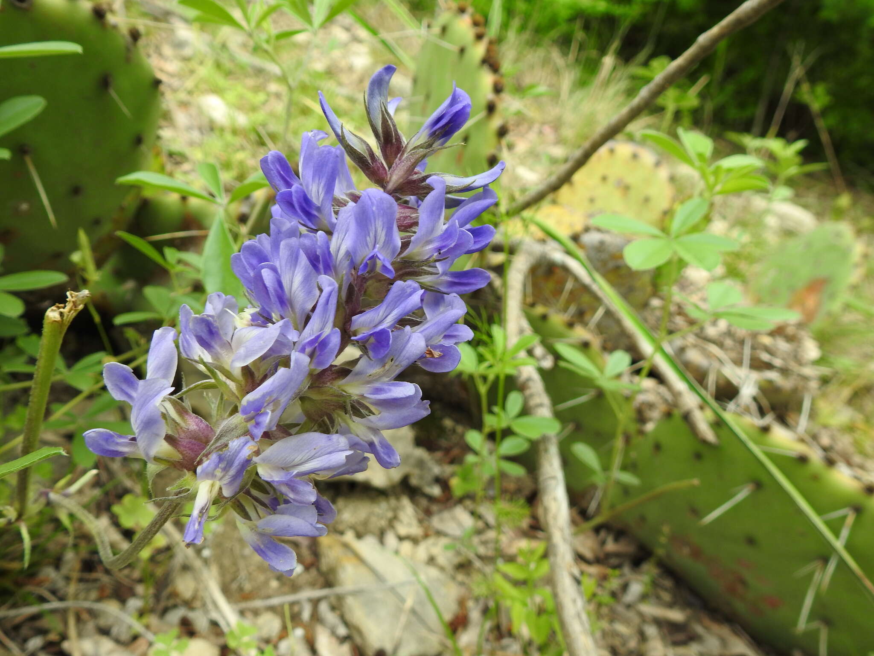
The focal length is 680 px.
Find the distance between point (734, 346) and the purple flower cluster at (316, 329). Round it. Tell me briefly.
Best guess: 0.34 m.

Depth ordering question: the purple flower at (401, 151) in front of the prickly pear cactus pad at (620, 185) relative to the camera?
Yes

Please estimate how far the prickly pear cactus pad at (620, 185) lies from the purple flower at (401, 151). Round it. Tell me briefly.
Straight line: 0.28 m.

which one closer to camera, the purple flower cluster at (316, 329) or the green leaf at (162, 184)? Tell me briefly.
the purple flower cluster

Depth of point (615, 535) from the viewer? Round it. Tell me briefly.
About 0.28 m.

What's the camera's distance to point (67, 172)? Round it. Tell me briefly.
Looks like 0.20 m.

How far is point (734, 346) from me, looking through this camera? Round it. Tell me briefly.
0.39 m from the camera.

